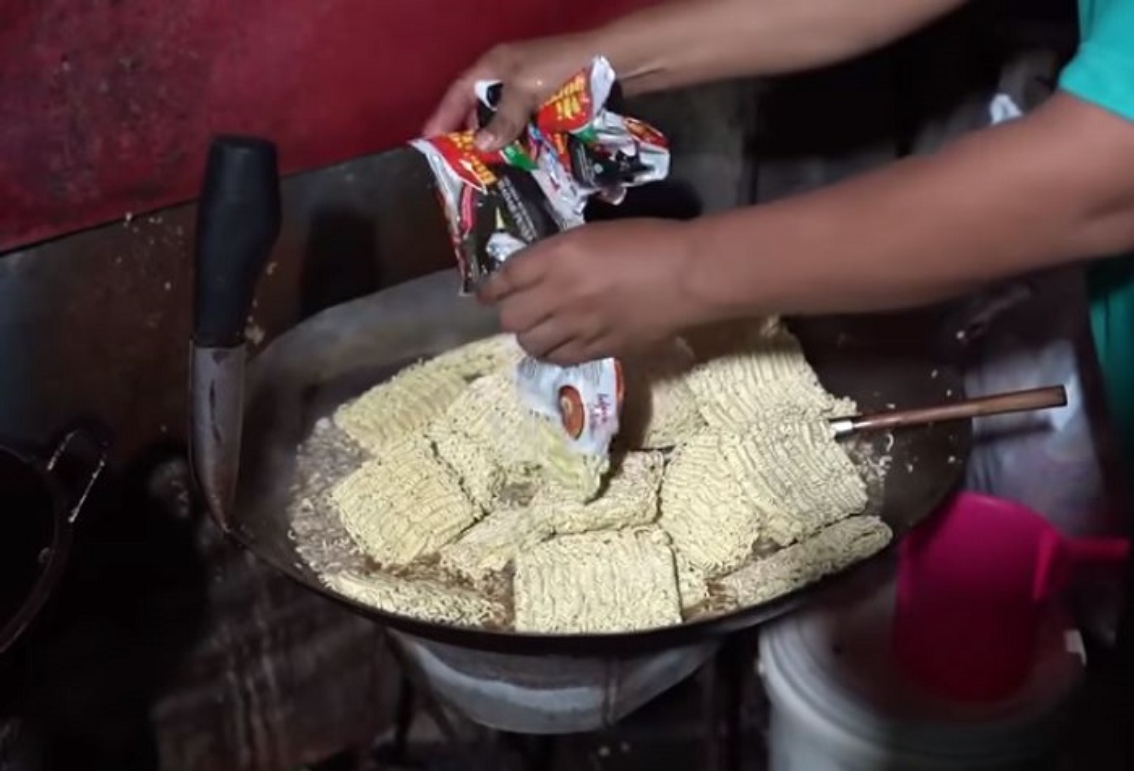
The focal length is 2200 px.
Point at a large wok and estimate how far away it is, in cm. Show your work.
Location: (438, 326)
Opposite edges: (198, 352), (963, 462)
Span in the image = √((963 − 198)² + (462 − 352)²) = 773 px
Physical span ≈ 52.0 cm
Depth = focal length × physical span / span in the image = 2200 × 52.0 / 773 = 148.0 cm
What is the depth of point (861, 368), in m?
1.557
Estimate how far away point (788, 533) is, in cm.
142.6
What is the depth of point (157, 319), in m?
1.559
